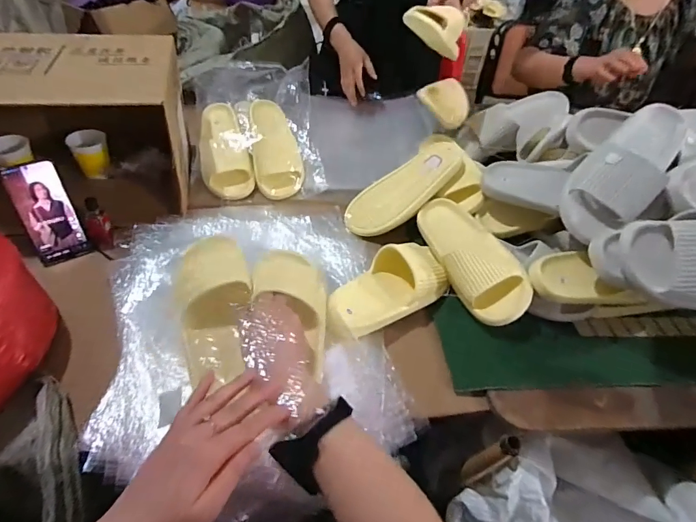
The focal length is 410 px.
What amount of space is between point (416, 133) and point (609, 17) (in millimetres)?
669

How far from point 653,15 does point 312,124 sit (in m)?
1.08

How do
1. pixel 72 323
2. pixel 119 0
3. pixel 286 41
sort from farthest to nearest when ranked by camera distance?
pixel 119 0, pixel 286 41, pixel 72 323

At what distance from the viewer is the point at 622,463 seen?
0.73 meters

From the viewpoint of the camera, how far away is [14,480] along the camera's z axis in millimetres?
599

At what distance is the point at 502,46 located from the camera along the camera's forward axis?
1.69 meters

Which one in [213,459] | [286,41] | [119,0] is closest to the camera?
[213,459]

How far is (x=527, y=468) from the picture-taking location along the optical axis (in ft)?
2.07

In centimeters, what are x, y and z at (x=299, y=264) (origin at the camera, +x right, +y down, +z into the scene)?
(-6.9, 0.4, 58.3)

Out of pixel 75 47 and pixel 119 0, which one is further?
pixel 119 0

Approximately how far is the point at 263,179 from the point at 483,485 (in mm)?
680

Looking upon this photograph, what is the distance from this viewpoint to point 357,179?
1247mm

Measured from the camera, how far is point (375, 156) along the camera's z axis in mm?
1232

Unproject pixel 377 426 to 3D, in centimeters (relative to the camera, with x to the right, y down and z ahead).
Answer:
(3.8, 21.3, 54.2)

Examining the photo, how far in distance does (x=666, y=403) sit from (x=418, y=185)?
0.52 meters

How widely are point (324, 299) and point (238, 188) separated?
1.255 ft

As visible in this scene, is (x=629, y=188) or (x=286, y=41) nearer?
(x=629, y=188)

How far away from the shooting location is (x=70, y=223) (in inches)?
26.29

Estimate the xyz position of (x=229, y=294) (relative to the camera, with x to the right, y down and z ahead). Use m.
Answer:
(-0.145, 0.040, 0.503)

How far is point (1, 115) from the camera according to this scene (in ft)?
2.27

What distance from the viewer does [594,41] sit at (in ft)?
4.10

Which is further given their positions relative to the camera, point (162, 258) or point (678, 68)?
point (678, 68)

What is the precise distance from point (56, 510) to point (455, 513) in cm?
55.6
